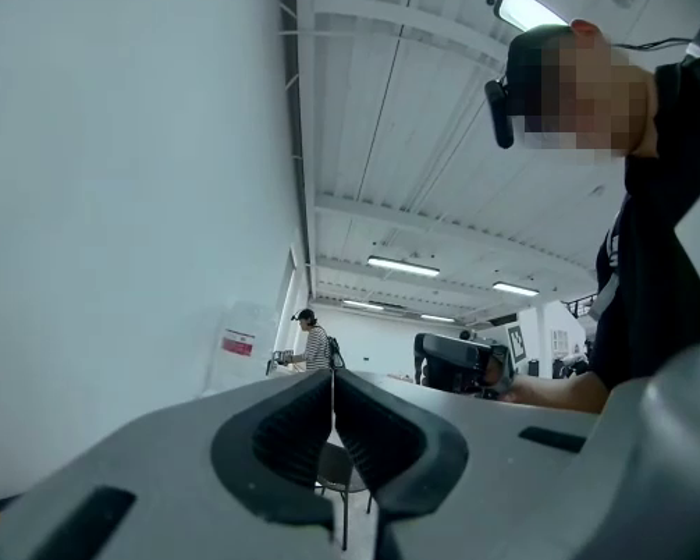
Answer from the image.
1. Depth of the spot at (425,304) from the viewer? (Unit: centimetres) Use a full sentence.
Seen from the camera, the spot at (425,304) lies at a depth of 525.2 cm.
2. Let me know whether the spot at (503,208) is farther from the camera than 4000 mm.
no
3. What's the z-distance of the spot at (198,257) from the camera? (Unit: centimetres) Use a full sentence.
The estimated depth of the spot at (198,257) from the camera is 65.9 cm.
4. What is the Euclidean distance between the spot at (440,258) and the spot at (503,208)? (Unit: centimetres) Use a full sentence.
The distance of the spot at (440,258) from the spot at (503,208) is about 138.2 cm.
